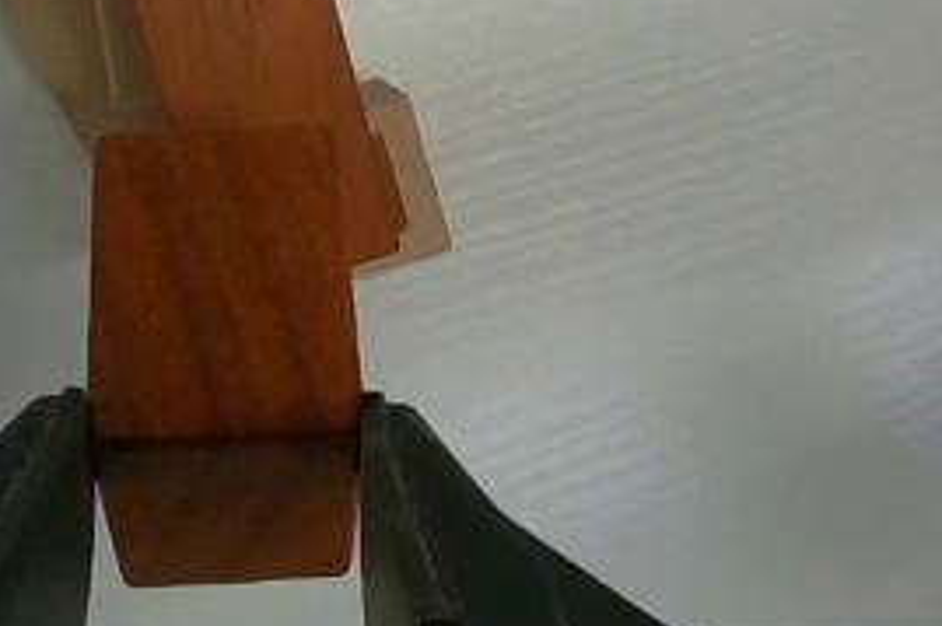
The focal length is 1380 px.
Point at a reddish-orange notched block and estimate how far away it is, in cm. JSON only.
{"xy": [222, 323], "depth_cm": 15.0}
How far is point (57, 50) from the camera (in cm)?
26.4
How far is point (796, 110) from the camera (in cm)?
29.3
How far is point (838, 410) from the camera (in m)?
0.31
